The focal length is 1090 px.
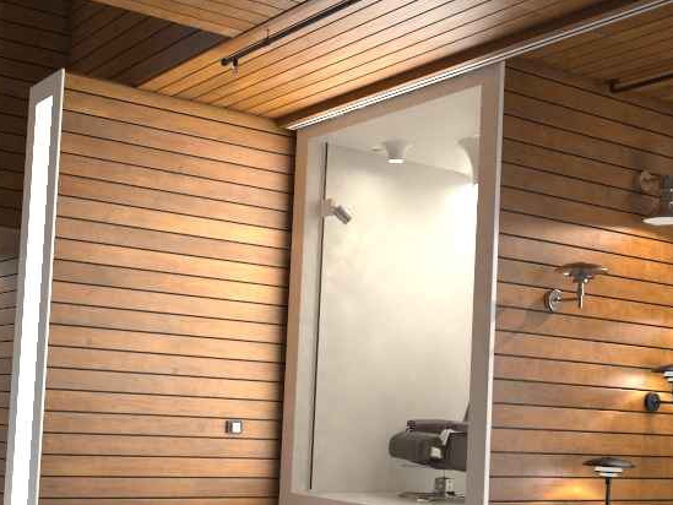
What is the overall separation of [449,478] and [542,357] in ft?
5.30

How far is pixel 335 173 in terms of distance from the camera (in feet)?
25.5

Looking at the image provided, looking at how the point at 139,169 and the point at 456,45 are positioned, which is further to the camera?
the point at 139,169

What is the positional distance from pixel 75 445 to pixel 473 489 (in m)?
2.49

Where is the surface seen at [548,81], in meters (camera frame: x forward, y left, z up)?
(6.40, -1.21, 0.97)

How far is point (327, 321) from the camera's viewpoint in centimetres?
762

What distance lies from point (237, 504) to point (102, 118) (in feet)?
8.89

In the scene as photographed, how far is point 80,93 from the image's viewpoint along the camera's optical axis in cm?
688

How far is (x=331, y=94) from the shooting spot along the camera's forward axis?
280 inches

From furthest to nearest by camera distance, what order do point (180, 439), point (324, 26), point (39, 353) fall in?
1. point (180, 439)
2. point (39, 353)
3. point (324, 26)

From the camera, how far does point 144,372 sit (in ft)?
22.8

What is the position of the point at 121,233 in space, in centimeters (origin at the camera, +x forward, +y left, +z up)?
(695, 138, 12)

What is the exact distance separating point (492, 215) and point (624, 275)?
3.66 ft

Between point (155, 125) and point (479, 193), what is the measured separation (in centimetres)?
228

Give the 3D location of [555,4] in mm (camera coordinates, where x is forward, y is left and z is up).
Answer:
(5465, -1064, 1200)

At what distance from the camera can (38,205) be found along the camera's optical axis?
6.92 meters

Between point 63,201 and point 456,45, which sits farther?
point 63,201

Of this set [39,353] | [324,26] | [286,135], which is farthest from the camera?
[286,135]

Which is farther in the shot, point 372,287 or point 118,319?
point 372,287

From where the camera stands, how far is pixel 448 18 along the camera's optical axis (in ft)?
18.7

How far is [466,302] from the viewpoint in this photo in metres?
8.42

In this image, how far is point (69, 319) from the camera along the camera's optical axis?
21.9 ft

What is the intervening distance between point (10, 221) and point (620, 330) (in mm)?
4257
